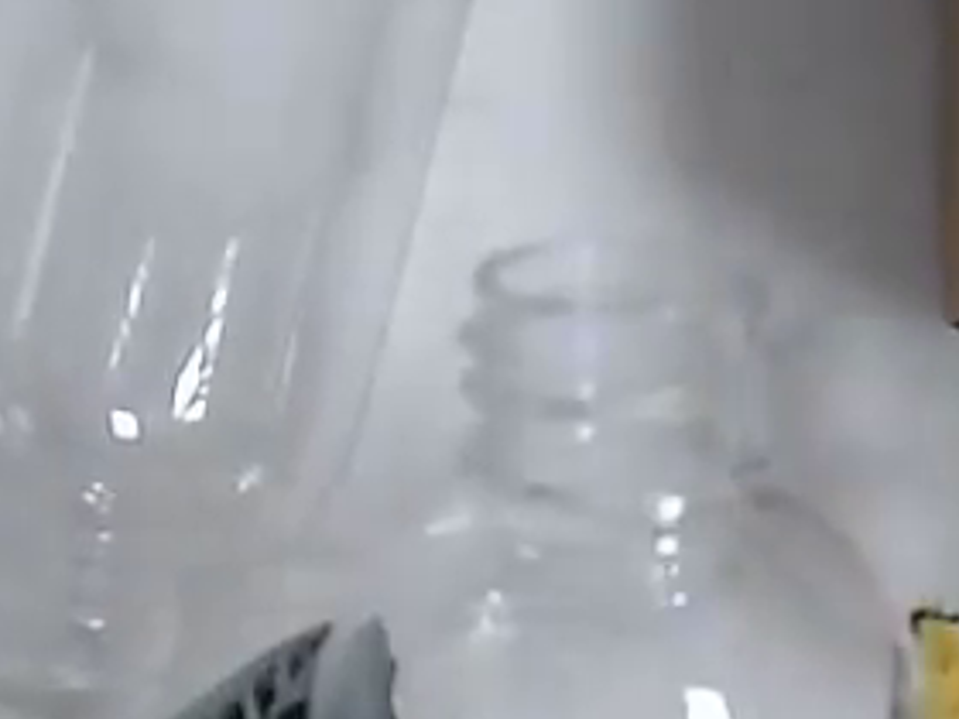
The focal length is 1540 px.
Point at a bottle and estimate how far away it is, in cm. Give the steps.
Pixel: (179, 289)
Opposite edges: (29, 99), (416, 200)
Size in the image = √((416 − 29)² + (200 − 99)²) = 400 px
Physical size ≈ 4.8 cm
Depth = focal length × physical size ÷ size in the image = 1540 × 4.8 ÷ 400 = 18.5 cm
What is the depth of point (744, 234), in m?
0.181
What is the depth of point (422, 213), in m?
0.183
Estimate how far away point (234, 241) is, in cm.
18.3
